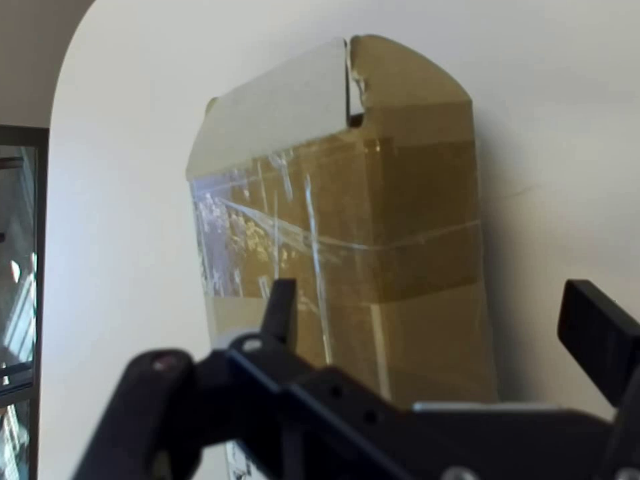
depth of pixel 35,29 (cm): 141.8
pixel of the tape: 305,200
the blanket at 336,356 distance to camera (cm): blanket not found
